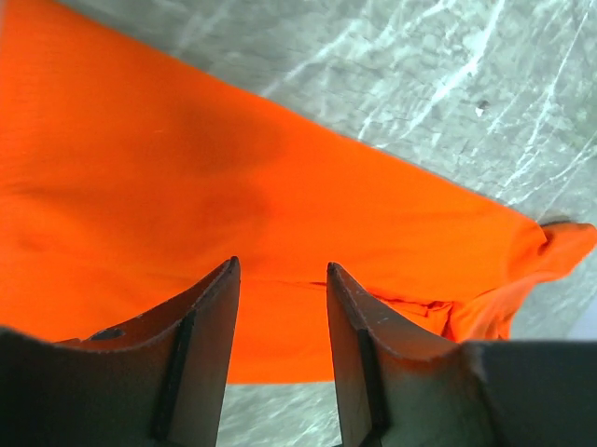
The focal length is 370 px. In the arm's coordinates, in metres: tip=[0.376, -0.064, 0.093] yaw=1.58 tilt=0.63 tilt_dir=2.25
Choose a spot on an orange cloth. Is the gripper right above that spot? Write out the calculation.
Orange cloth: pixel (147, 171)
Where the gripper would land: (221, 199)
Gap right in the picture ≈ -0.037 m
Gap up in the picture ≈ 0.023 m
Picture right, in the arm's axes = (cos(yaw), sin(yaw)) = (cos(1.58), sin(1.58)) = (-0.009, 1.000)
Picture up, in the arm's axes = (-sin(yaw), cos(yaw)) = (-1.000, -0.009)
Move = gap right * picture right + gap up * picture up = -0.037 * (-0.009, 1.000) + 0.023 * (-1.000, -0.009) = (-0.023, -0.037) m
Goal = tip + move = (0.376, -0.064) + (-0.023, -0.037) = (0.353, -0.101) m
Length of the move = sqrt((-0.023)^2 + (-0.037)^2) = 0.044 m
Lined up (within 0.02 m)? 0.044 >= 0.02, so no
